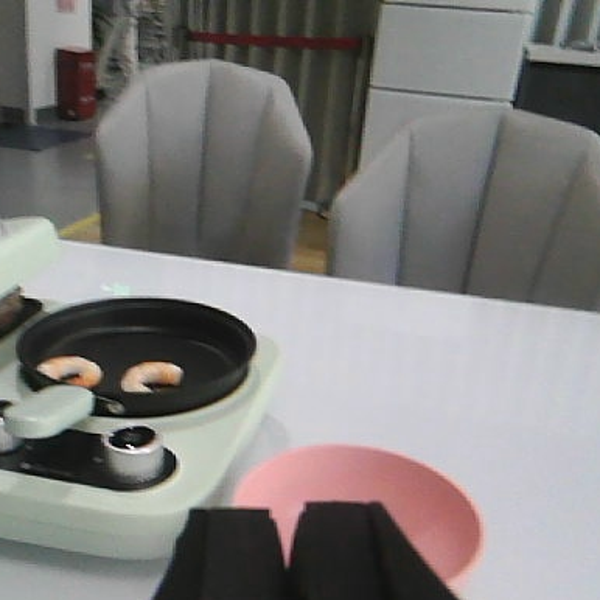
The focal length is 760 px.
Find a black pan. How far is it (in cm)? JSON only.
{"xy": [123, 333], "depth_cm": 59.4}
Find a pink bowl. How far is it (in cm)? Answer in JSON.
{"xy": [431, 509], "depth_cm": 43.4}
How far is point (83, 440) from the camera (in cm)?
44.5
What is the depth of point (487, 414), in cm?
63.6
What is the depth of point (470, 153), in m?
1.313
